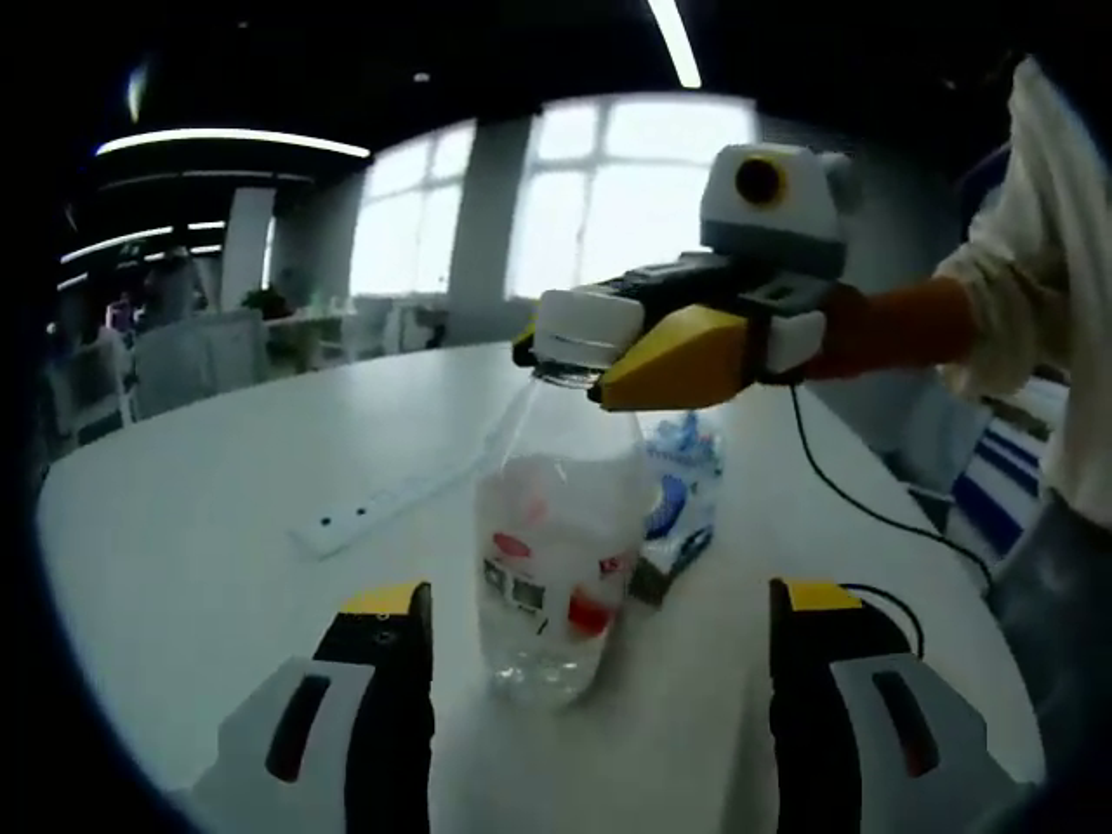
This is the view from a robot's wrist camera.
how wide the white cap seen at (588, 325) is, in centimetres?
I'd estimate 2.8cm.
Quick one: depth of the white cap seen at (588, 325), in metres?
The white cap seen at (588, 325) sits about 0.096m away.
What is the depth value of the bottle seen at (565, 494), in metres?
I'd say 0.103m.
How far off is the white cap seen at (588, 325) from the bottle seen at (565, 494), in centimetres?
About 4.7cm.
